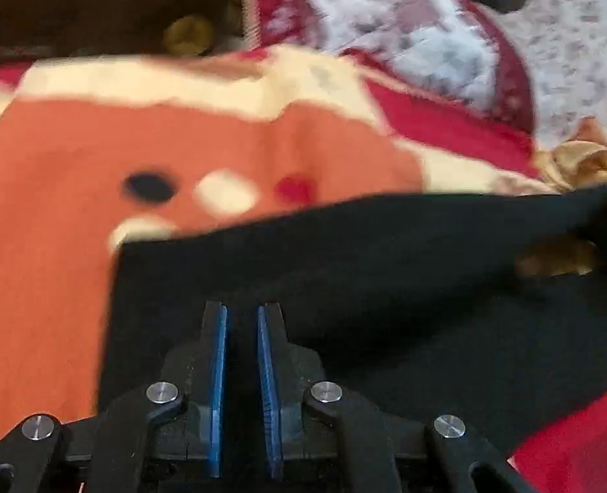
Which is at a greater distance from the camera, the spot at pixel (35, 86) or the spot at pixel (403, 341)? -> The spot at pixel (35, 86) is further away.
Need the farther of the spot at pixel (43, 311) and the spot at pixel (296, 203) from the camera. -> The spot at pixel (296, 203) is further away.
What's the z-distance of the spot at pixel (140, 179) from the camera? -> 22.0 centimeters, roughly.
